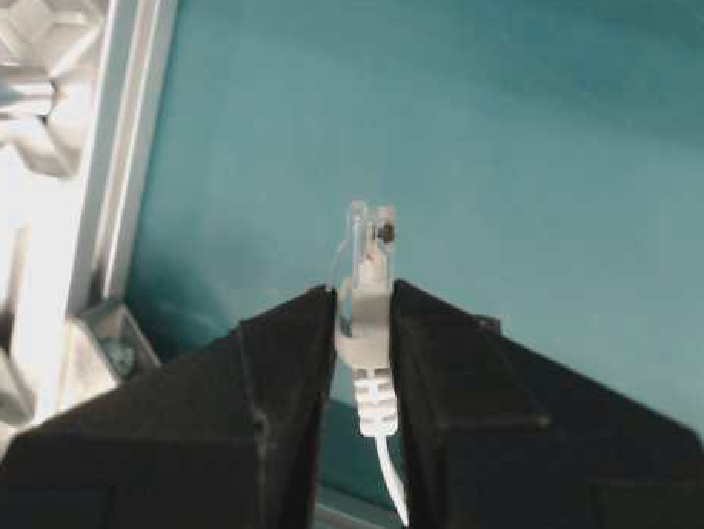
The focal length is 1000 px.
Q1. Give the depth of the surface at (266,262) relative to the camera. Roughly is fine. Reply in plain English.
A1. The estimated depth of the surface at (266,262) from the camera is 23 centimetres.

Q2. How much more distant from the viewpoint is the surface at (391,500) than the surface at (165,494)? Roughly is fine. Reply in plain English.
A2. In this image, the surface at (391,500) is behind the surface at (165,494) by roughly 15 centimetres.

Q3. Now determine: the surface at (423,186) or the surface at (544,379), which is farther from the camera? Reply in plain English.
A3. Between the surface at (423,186) and the surface at (544,379), the greater distance from the camera belongs to the surface at (423,186).

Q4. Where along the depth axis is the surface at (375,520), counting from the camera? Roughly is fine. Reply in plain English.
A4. In camera coordinates, the surface at (375,520) has a depth of 23 centimetres.

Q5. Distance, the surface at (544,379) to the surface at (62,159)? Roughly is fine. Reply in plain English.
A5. The surface at (544,379) and the surface at (62,159) sit about 14 centimetres from each other.

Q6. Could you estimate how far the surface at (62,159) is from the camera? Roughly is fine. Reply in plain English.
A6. From the viewpoint of this photo, the surface at (62,159) is 21 centimetres away.

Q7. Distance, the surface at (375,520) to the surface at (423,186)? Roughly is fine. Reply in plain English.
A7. distance from the surface at (375,520) to the surface at (423,186) is roughly 8 centimetres

